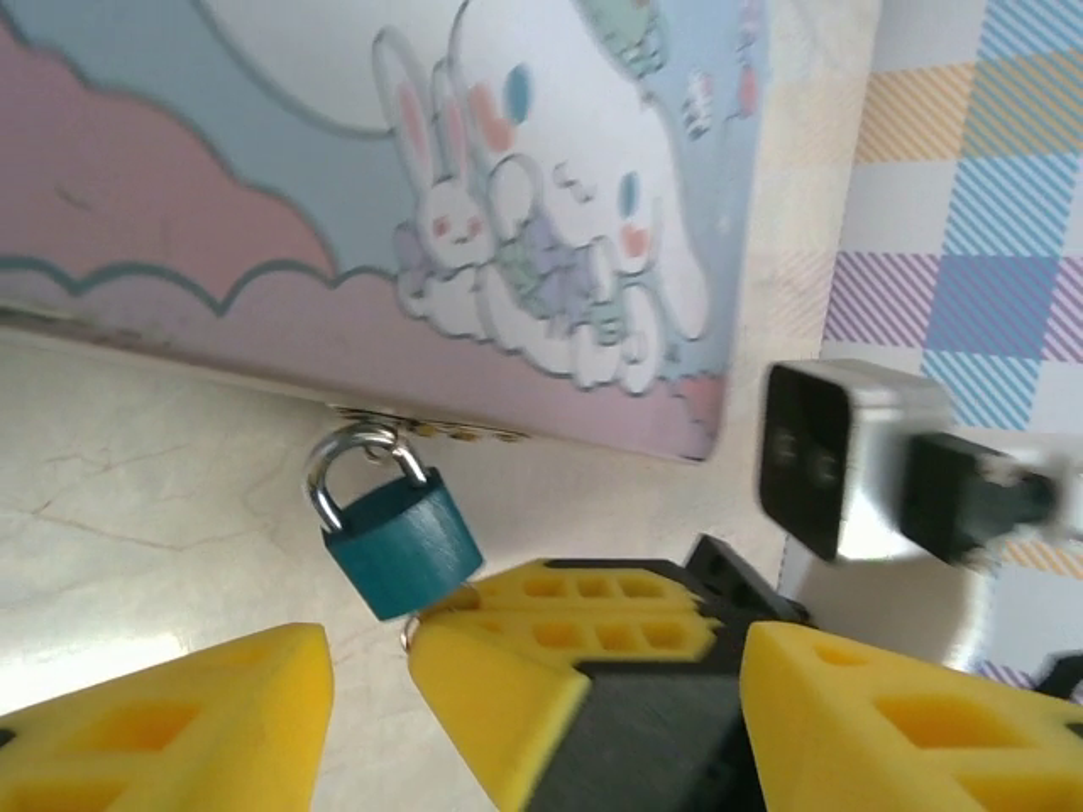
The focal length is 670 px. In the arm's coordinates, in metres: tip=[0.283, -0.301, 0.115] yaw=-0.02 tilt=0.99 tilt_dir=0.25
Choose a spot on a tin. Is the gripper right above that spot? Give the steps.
Tin: pixel (425, 203)
Spot straight below the gripper: (171, 514)
Gap right in the image ~ 0.004 m
Gap up in the image ~ 0.062 m
Image right, in the arm's axes = (cos(yaw), sin(yaw)) = (cos(-0.02), sin(-0.02)) = (1.000, -0.020)
Image up, in the arm's axes = (-sin(yaw), cos(yaw)) = (0.020, 1.000)
Move = gap right * image right + gap up * image up = 0.004 * (1.000, -0.020) + 0.062 * (0.020, 1.000) = (0.005, 0.062) m
Target = tip + move = (0.283, -0.301) + (0.005, 0.062) = (0.288, -0.239) m
Length of the move = sqrt(0.005**2 + 0.062**2) = 0.062 m
Lined up (within 0.02 m)? 0.062 >= 0.02, so no
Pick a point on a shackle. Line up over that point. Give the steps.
Shackle: pixel (351, 469)
Spot straight below the gripper: (171, 514)
Gap right in the image ~ 0.049 m
Gap up in the image ~ -0.003 m
Image right, in the arm's axes = (cos(yaw), sin(yaw)) = (cos(-0.02), sin(-0.02)) = (1.000, -0.020)
Image up, in the arm's axes = (-sin(yaw), cos(yaw)) = (0.020, 1.000)
Move = gap right * image right + gap up * image up = 0.049 * (1.000, -0.020) + (-0.003) * (0.020, 1.000) = (0.049, -0.004) m
Target = tip + move = (0.283, -0.301) + (0.049, -0.004) = (0.332, -0.305) m
Length of the move = sqrt(0.049**2 + (-0.004)**2) = 0.049 m
Lined up before moving (within 0.02 m)? 0.049 >= 0.02, so no
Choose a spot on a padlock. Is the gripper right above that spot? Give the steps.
Padlock: pixel (398, 538)
Spot straight below the gripper: (171, 514)
Gap right in the image ~ 0.011 m
Gap up in the image ~ 0.005 m, ignoring height (the point only appears below the landing spot because of the viewpoint)
Image right, in the arm's axes = (cos(yaw), sin(yaw)) = (cos(-0.02), sin(-0.02)) = (1.000, -0.020)
Image up, in the arm's axes = (-sin(yaw), cos(yaw)) = (0.020, 1.000)
Move = gap right * image right + gap up * image up = 0.011 * (1.000, -0.020) + 0.005 * (0.020, 1.000) = (0.011, 0.005) m
Target = tip + move = (0.283, -0.301) + (0.011, 0.005) = (0.294, -0.296) m
Length of the move = sqrt(0.011**2 + 0.005**2) = 0.012 m
Lined up (within 0.02 m)? 0.012 < 0.02, so yes
